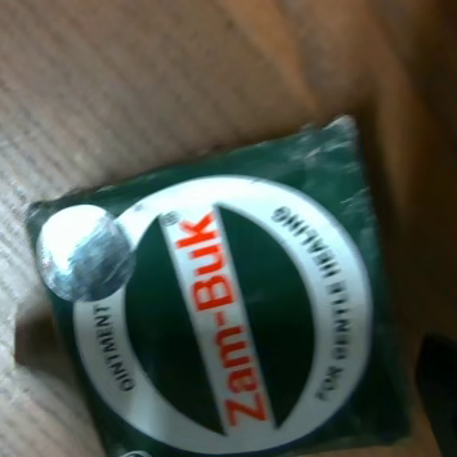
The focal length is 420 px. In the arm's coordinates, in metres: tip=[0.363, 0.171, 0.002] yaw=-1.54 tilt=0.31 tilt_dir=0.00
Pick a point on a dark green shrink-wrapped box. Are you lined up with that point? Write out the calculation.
Dark green shrink-wrapped box: pixel (223, 323)
Where the gripper would land: (191, 383)
Offset right in the image ≈ 0.006 m
Offset up in the image ≈ 0.019 m
Image right, in the arm's axes = (cos(yaw), sin(yaw)) = (cos(-1.54), sin(-1.54)) = (0.031, -1.000)
Image up, in the arm's axes = (-sin(yaw), cos(yaw)) = (1.000, 0.031)
Move = offset right * image right + offset up * image up = 0.006 * (0.031, -1.000) + 0.019 * (1.000, 0.031) = (0.019, -0.005) m
New position = tip + move = (0.363, 0.171) + (0.019, -0.005) = (0.382, 0.166) m
Distance to move = sqrt(0.019^2 + (-0.005)^2) = 0.01965 m
Lined up (within 0.02 m)? 0.01965 < 0.02, so yes
